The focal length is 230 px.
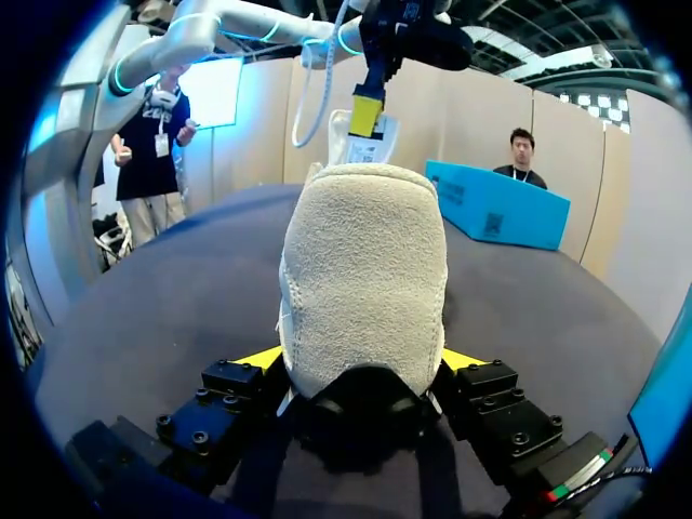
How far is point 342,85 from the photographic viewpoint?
52.02 inches

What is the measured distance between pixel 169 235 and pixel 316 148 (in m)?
1.588

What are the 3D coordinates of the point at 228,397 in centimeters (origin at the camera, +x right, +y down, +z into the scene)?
(-5.0, 5.0, 6.5)

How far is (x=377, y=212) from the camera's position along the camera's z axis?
0.084 meters

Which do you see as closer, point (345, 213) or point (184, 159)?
point (345, 213)

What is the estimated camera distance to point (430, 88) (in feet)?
4.408

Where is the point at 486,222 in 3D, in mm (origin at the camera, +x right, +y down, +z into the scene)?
(242, -85, 390)

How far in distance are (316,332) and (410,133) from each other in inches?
70.66

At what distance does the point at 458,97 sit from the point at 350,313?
6.789ft

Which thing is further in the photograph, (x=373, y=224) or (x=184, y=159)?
(x=184, y=159)

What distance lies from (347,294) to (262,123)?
6.928ft

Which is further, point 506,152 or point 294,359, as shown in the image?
point 506,152

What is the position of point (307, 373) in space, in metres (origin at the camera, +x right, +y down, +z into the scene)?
(-0.021, 0.043, 0.081)

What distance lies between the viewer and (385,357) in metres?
0.079

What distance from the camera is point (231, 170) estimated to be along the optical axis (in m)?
1.649

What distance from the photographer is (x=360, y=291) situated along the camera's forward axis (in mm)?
82

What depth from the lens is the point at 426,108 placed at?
1.423m

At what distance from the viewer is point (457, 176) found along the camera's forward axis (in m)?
0.467

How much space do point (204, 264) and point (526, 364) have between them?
1.196 feet

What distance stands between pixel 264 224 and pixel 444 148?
1.734 meters

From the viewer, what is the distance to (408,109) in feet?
4.607
